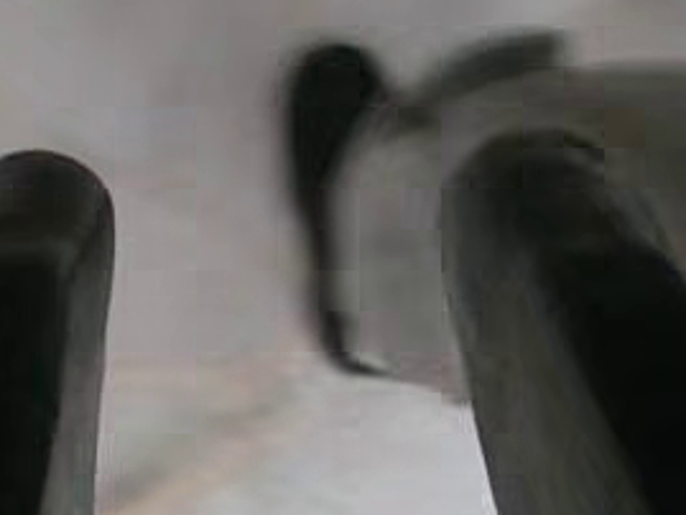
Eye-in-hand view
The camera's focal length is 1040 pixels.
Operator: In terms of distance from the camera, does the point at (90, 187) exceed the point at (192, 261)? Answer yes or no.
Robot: no
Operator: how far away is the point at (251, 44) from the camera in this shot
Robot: The camera is 57.1 centimeters from the point at (251, 44).
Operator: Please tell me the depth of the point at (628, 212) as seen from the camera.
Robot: 8.8 centimeters from the camera.
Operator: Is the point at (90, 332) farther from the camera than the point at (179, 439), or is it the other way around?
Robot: It would be the point at (179, 439).
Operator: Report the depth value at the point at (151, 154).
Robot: It's about 57.3 centimeters away.
